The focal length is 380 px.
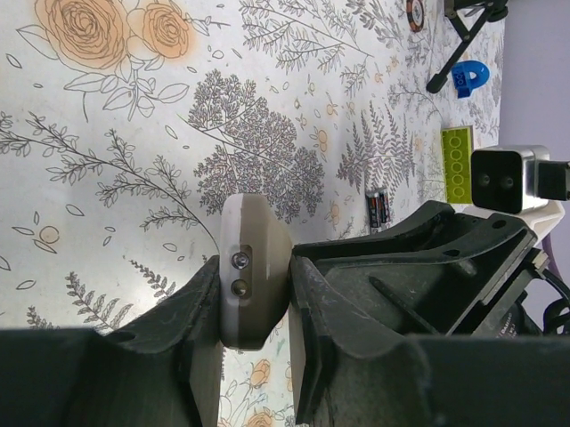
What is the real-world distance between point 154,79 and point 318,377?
0.166 metres

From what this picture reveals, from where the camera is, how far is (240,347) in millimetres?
117

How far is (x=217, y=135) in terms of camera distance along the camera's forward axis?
21.8 centimetres

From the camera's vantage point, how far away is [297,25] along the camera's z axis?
0.269m

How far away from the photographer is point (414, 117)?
0.427 m

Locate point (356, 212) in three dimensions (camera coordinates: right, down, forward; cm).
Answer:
(6.2, -0.1, 33.9)

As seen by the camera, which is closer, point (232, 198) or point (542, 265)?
point (232, 198)

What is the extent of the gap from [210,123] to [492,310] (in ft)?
0.610

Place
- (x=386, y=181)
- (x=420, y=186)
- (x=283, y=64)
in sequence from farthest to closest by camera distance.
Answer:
1. (x=420, y=186)
2. (x=386, y=181)
3. (x=283, y=64)

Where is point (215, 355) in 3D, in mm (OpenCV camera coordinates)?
(-18, 37, 98)

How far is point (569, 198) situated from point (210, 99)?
8.62 inches

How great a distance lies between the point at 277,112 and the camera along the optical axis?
0.841 feet

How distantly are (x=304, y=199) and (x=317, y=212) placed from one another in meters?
0.019

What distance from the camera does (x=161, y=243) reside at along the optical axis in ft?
0.631

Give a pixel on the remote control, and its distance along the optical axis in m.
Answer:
[251, 267], 0.111 m

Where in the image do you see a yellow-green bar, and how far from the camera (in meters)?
(456, 162), 0.489 meters

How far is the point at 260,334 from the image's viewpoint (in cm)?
11.4

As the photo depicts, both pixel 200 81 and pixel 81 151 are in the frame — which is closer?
pixel 81 151

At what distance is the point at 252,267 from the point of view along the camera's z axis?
111 millimetres
